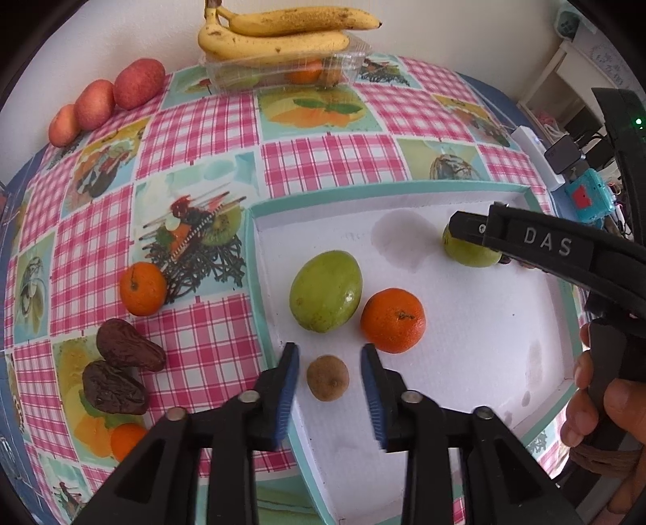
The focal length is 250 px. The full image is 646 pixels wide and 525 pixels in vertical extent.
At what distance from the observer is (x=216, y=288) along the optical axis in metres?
0.16

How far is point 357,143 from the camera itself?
196 millimetres

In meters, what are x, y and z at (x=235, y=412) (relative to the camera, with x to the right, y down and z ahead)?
(-0.027, 0.038, 0.063)

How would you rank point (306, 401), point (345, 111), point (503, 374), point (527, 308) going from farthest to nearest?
point (345, 111) > point (527, 308) > point (503, 374) > point (306, 401)

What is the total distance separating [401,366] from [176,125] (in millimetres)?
303

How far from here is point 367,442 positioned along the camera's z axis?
0.14 meters

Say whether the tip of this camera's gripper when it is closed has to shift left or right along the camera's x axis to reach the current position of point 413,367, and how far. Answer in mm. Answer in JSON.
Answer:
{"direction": "right", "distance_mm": 59}

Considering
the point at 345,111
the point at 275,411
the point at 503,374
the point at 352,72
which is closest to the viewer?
the point at 275,411

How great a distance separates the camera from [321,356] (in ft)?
0.49

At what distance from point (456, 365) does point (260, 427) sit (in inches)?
6.00

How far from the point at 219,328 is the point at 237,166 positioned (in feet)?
0.42

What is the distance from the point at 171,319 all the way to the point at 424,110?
1.100ft

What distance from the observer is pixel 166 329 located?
0.14 meters

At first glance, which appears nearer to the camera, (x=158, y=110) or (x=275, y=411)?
(x=275, y=411)

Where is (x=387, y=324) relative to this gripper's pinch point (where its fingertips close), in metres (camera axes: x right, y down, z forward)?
(0.033, -0.013, 0.001)

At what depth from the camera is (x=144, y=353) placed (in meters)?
0.12

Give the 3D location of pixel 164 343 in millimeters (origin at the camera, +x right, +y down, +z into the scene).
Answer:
(-112, 41, 141)

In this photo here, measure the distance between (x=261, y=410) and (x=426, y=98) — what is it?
38.2 cm

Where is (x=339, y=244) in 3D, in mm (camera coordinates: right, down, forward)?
(8, -28, 172)

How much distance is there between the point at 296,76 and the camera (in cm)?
20.5

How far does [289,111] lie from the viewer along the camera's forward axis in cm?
19.9

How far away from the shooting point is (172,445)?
0.149 feet

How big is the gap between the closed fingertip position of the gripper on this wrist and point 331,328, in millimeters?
11

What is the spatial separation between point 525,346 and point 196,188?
323mm

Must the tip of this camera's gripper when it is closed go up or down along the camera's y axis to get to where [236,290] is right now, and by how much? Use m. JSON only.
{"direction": "up", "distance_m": 0.031}

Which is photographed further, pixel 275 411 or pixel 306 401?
pixel 306 401

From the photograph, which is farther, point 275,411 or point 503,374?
point 503,374
